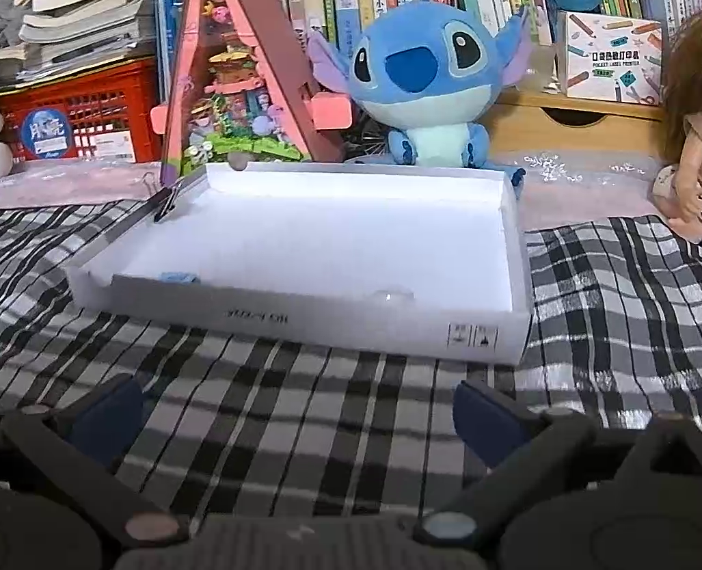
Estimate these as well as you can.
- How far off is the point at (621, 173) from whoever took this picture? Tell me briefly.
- Around 19.4 inches.
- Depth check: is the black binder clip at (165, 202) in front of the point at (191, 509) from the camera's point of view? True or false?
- false
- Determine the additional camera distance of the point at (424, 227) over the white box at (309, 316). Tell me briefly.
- By about 5.0 inches.
